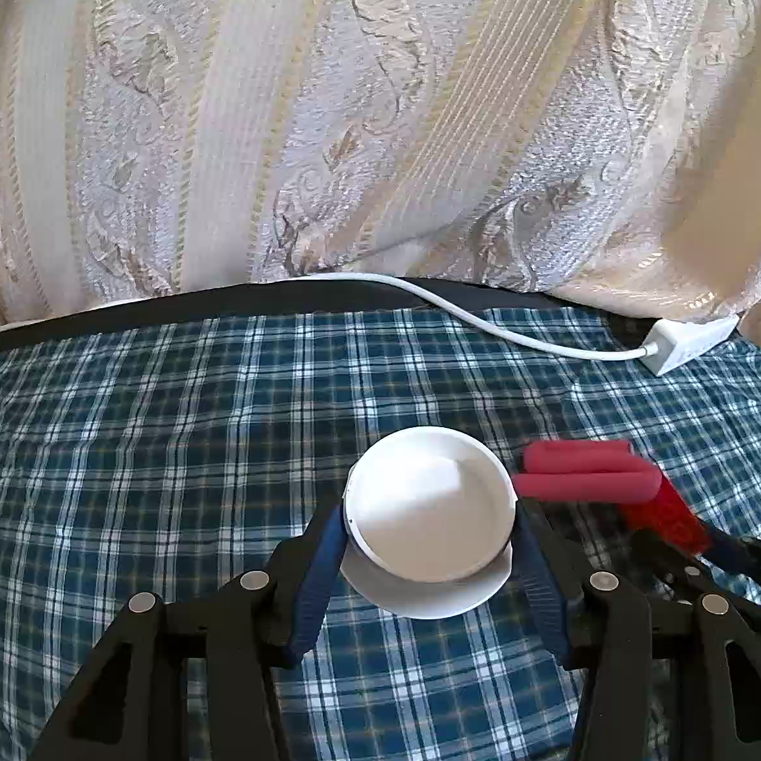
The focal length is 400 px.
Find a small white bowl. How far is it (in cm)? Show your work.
Location: (427, 499)
Edges: (343, 504), (515, 504)
Apparent span = 515 - 343 = 172 px
Actual span ≈ 5.0 cm
Depth = focal length * actual span / apparent span = 400 * 5.0 / 172 = 11.6 cm
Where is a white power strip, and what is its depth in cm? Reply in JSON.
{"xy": [678, 343], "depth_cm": 28.3}
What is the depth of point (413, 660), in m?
0.149
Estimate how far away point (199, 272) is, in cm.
28.1
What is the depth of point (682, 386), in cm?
31.0
